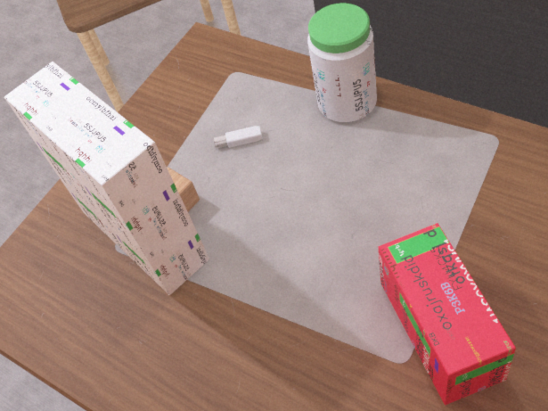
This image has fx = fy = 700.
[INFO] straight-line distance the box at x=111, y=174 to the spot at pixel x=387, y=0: 75.5 centimetres
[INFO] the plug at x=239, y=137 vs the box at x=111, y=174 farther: the plug
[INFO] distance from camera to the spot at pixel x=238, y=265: 73.9 centimetres
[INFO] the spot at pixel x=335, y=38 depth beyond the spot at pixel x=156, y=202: 9.5 centimetres
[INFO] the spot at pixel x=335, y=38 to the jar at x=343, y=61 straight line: 2.6 centimetres
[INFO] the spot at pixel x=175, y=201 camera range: 65.1 centimetres
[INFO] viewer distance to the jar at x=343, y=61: 73.9 centimetres
